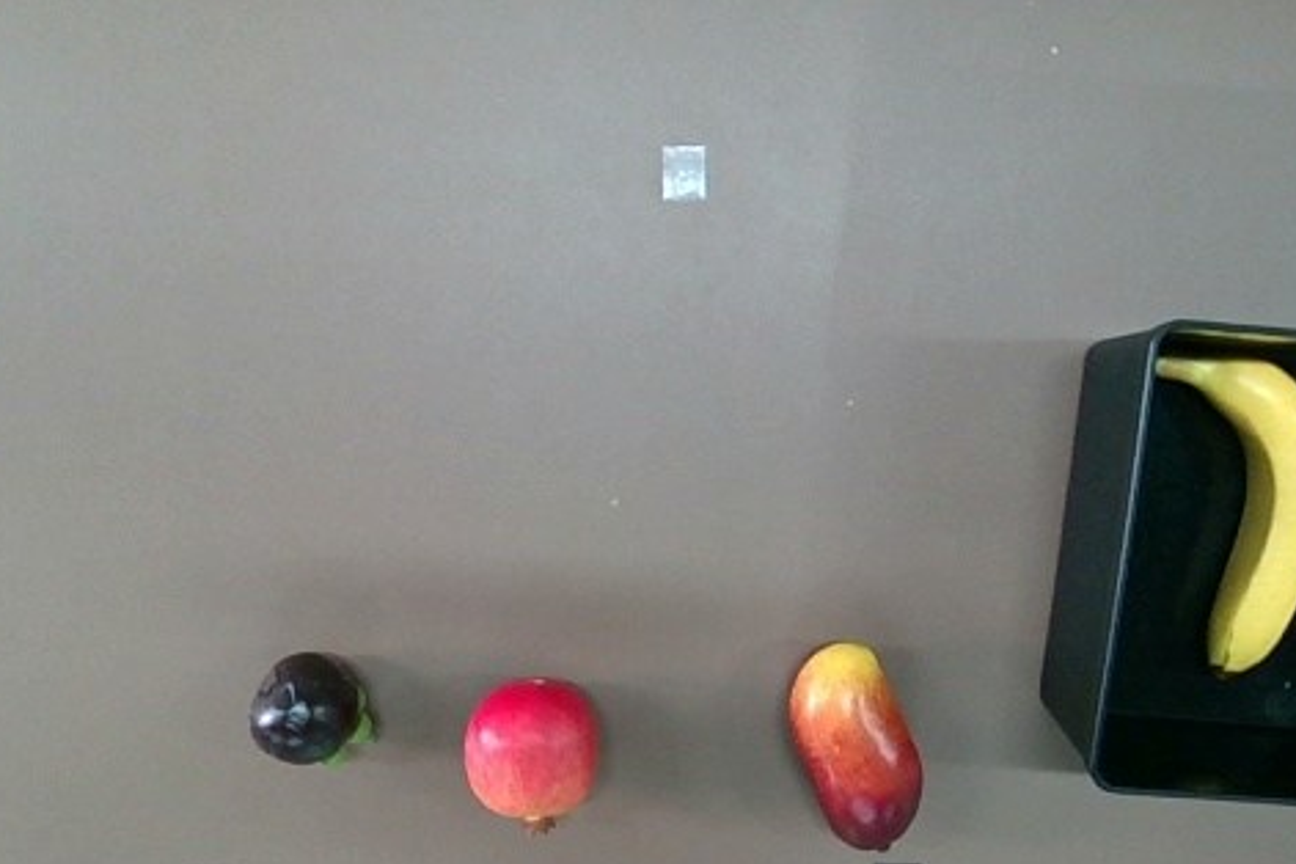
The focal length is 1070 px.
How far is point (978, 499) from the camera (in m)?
0.62
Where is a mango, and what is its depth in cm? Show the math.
Pixel: (854, 741)
Edge pixels: (816, 653), (896, 840)
Size in the image = √((896 − 816)² + (840 − 653)²) = 203 px
Actual size ≈ 11.4 cm
Distance = focal length × actual size / size in the image = 1070 × 11.4 / 203 = 60.1 cm
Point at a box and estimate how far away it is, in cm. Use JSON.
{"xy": [1077, 565], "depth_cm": 59.1}
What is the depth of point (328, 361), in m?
0.62
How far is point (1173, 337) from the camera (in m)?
0.54
